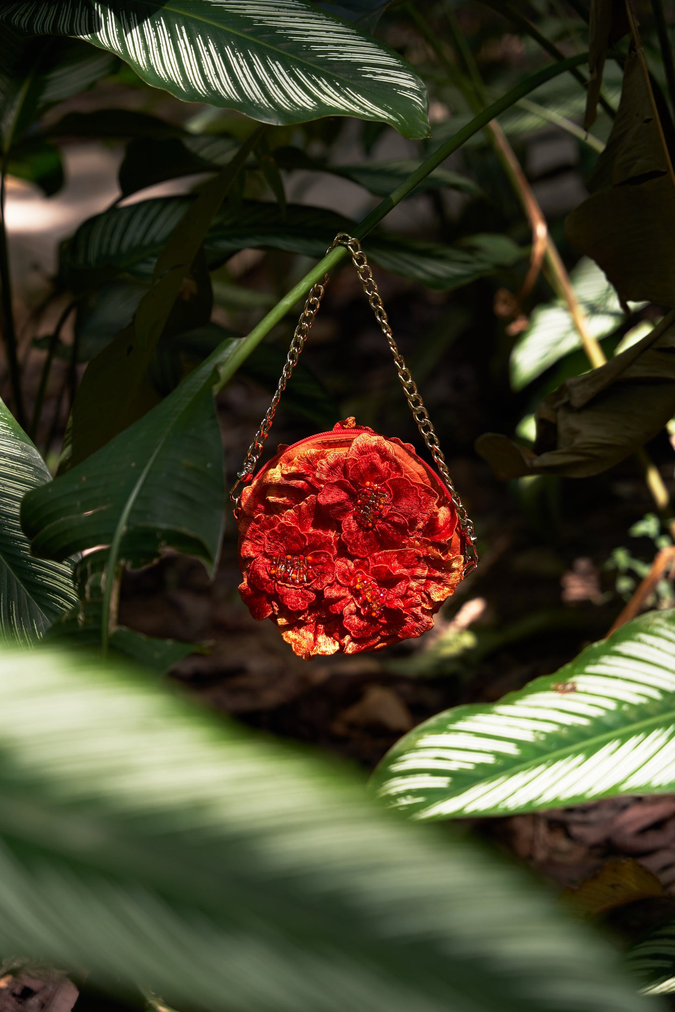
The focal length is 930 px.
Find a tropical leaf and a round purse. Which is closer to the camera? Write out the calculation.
Tropical leaf: at (267, 230), depth: about 93.4 cm
Round purse: at (348, 521), depth: about 68.6 cm
Compare the depths: 68.6 < 93.4
Closer: round purse
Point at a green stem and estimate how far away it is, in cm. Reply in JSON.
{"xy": [385, 210], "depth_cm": 66.5}
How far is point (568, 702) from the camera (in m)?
0.741
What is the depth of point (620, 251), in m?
0.765
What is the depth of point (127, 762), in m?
0.366
